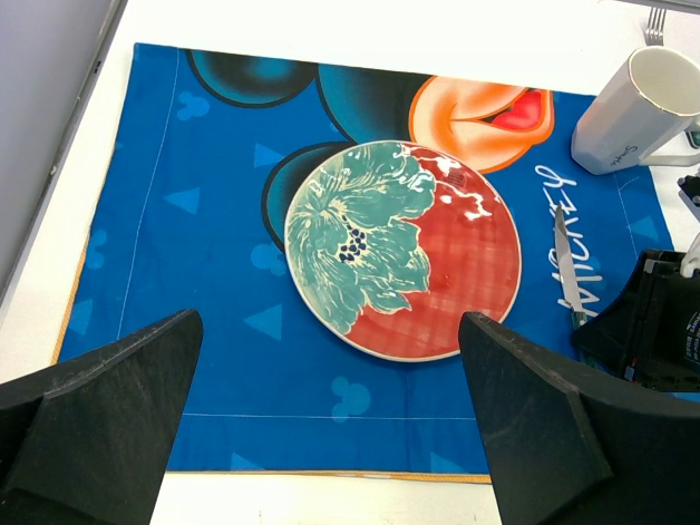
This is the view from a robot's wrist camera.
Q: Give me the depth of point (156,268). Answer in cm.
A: Around 37.8 cm
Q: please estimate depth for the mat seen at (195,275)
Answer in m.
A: Around 0.379 m
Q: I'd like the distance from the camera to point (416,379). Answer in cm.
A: Around 36.8 cm
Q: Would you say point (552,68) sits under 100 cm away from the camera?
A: Yes
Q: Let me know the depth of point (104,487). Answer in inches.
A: Around 3.5 in
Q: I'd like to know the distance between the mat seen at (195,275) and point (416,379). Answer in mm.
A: Around 211 mm
